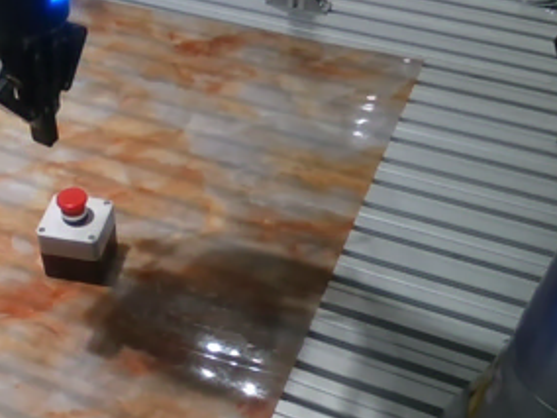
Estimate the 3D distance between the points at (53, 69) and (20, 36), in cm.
6.5
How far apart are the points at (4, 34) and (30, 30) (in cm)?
2.2
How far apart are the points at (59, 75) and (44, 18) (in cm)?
7.9
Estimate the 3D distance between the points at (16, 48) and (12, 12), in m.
0.035
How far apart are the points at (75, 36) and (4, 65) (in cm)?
8.9
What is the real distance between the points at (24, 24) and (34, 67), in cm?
4.9
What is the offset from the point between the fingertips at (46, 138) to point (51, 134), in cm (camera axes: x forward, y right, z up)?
-0.3, 0.6, 0.3
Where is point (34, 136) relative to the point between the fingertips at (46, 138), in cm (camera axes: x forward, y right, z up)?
-1.6, -0.9, -0.1
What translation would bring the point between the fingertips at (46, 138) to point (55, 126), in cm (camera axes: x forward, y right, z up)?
-1.4, 1.1, 0.8
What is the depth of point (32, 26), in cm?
71.5
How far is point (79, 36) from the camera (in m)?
0.798
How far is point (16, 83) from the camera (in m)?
0.785
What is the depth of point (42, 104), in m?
0.793
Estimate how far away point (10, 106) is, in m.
0.758
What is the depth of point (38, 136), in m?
0.819
